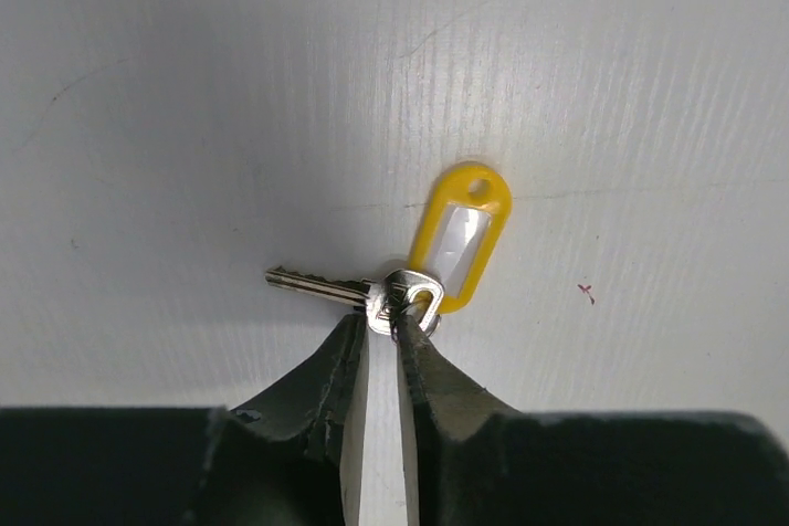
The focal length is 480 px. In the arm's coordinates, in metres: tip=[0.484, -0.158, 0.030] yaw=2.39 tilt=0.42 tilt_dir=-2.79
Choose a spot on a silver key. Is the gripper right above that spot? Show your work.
Silver key: pixel (323, 286)
Where the gripper would land: (380, 318)
Gap right in the image ≈ -0.017 m
Gap up in the image ≈ 0.013 m
Image right, in the arm's axes = (cos(yaw), sin(yaw)) = (cos(2.39), sin(2.39)) = (-0.731, 0.683)
Image up, in the arm's axes = (-sin(yaw), cos(yaw)) = (-0.683, -0.731)
Move = gap right × image right + gap up × image up = -0.017 × (-0.731, 0.683) + 0.013 × (-0.683, -0.731) = (0.004, -0.021) m
Goal = tip + move = (0.484, -0.158) + (0.004, -0.021) = (0.488, -0.179) m
Distance to move = √(0.004² + (-0.021)²) = 0.021 m
Lined up (within 0.02 m)? 0.021 ≥ 0.02, so no
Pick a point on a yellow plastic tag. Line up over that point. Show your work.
Yellow plastic tag: pixel (461, 232)
Where the gripper would land: (380, 318)
Gap right in the image ≈ 0.024 m
Gap up in the image ≈ 0.027 m
Image right, in the arm's axes = (cos(yaw), sin(yaw)) = (cos(2.39), sin(2.39)) = (-0.731, 0.683)
Image up, in the arm's axes = (-sin(yaw), cos(yaw)) = (-0.683, -0.731)
Move = gap right × image right + gap up × image up = 0.024 × (-0.731, 0.683) + 0.027 × (-0.683, -0.731) = (-0.036, -0.003) m
Goal = tip + move = (0.484, -0.158) + (-0.036, -0.003) = (0.448, -0.161) m
Distance to move = √((-0.036)² + (-0.003)²) = 0.036 m
Lined up to begin with (within 0.02 m)? 0.036 ≥ 0.02, so no
